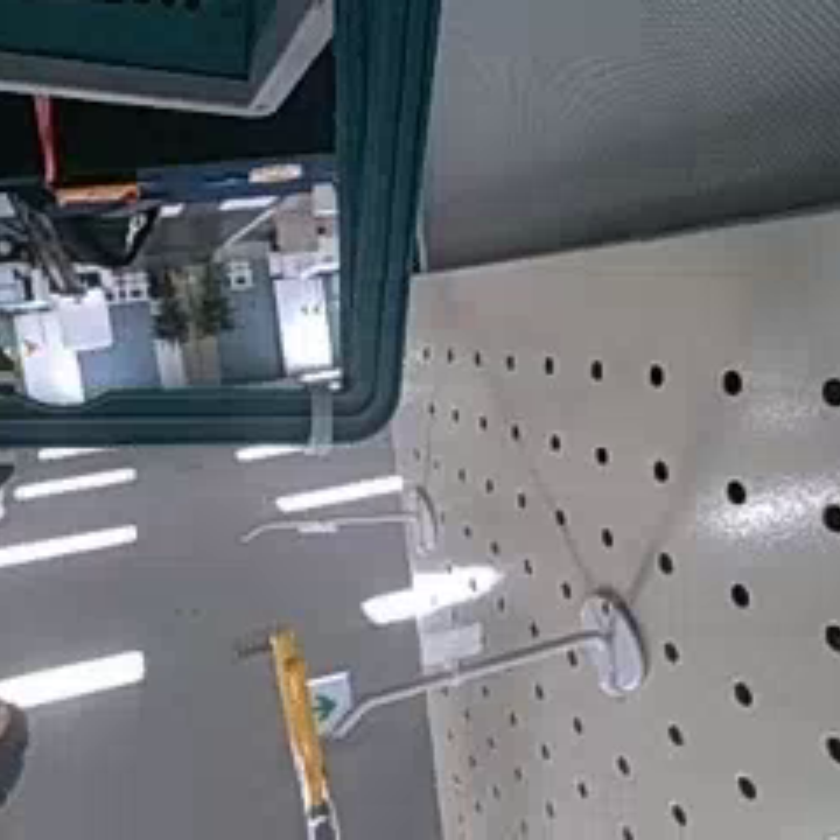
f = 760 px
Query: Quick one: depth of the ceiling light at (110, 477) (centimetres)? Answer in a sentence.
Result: The picture puts the ceiling light at (110, 477) at a depth of 471.2 cm.
